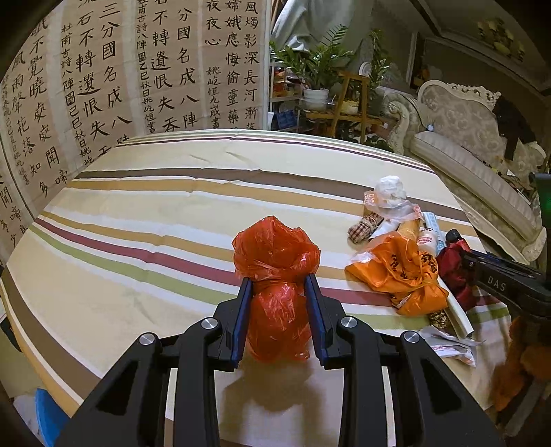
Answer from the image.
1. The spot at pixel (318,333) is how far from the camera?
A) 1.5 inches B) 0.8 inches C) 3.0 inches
C) 3.0 inches
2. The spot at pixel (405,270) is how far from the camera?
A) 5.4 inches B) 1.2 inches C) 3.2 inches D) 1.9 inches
A) 5.4 inches
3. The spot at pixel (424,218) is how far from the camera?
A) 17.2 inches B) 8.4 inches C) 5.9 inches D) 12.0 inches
B) 8.4 inches
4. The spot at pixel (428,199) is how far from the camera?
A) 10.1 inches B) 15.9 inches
A) 10.1 inches
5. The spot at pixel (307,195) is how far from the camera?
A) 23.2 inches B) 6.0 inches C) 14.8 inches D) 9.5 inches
D) 9.5 inches
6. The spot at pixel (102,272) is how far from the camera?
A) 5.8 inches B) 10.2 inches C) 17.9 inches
A) 5.8 inches
